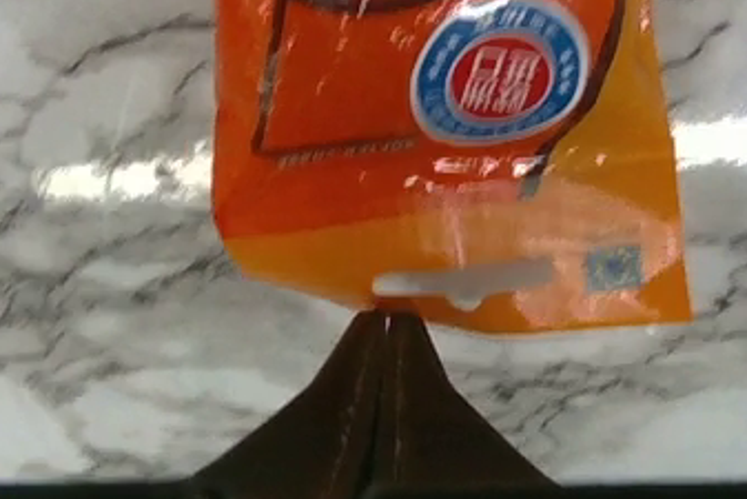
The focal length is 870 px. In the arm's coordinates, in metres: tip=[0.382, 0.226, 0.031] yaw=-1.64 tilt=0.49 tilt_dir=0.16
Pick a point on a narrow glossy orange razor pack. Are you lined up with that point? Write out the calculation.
Narrow glossy orange razor pack: pixel (431, 12)
Going straight down, the gripper lands at: (402, 288)
Offset right in the picture ≈ 0.009 m
Offset up in the picture ≈ 0.057 m
Picture right, in the arm's axes = (cos(yaw), sin(yaw)) = (cos(-1.64), sin(-1.64)) = (-0.069, -0.998)
Picture up, in the arm's axes = (-sin(yaw), cos(yaw)) = (0.998, -0.069)
Move = offset right * picture right + offset up * picture up = 0.009 * (-0.069, -0.998) + 0.057 * (0.998, -0.069) = (0.056, -0.013) m
New position = tip + move = (0.382, 0.226) + (0.056, -0.013) = (0.438, 0.213) m
Length of the move = sqrt(0.056^2 + (-0.013)^2) = 0.057 m
Lined up (within 0.02 m)? 0.057 >= 0.02, so no
